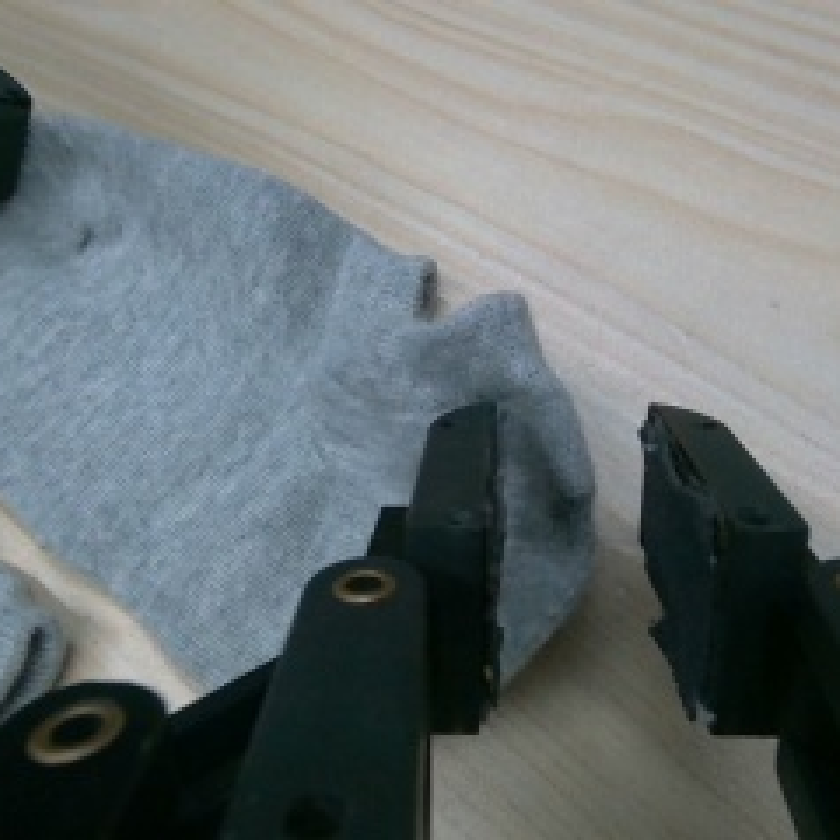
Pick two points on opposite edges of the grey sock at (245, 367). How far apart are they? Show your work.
Real size ≈ 7.3 cm
Endpoints: (129, 604), (324, 208)
Size in pixels = √((324 − 129)² + (604 − 208)²) = 441 px
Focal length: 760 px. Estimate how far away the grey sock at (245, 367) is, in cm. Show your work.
Distance = focal length × real size ÷ size in pixels = 760 × 7.3 ÷ 441 = 12.6 cm
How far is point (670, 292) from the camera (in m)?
0.14
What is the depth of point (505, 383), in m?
0.10
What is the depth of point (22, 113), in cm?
14.8
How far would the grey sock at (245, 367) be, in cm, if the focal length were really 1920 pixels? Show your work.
Distance = focal length × real size ÷ size in pixels = 1920 × 7.3 ÷ 441 = 31.8 cm
